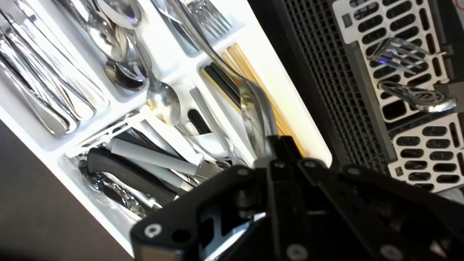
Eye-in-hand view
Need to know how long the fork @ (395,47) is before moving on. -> About 1.9 inches
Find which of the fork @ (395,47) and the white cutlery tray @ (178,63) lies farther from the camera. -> The white cutlery tray
